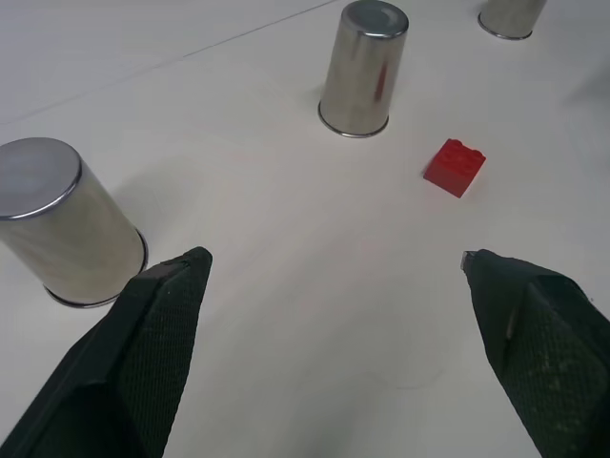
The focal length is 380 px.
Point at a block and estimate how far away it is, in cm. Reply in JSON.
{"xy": [455, 167], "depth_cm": 26.5}
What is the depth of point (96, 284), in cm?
21.0
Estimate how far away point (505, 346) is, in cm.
7.9
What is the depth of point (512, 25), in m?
0.387
